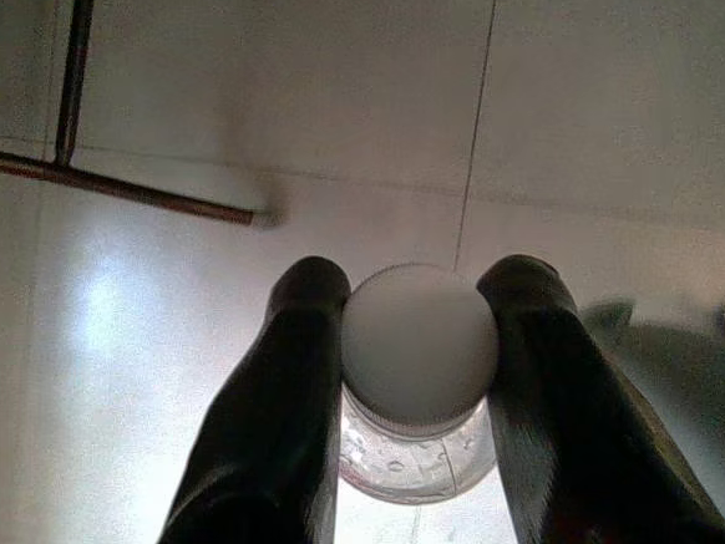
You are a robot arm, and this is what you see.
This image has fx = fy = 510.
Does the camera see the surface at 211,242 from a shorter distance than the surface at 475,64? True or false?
false
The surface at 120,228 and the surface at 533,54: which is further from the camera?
the surface at 120,228
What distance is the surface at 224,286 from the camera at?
around 713 millimetres
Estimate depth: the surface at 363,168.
around 654 millimetres
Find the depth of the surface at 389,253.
around 658 millimetres
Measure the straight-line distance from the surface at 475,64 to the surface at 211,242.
around 422 millimetres
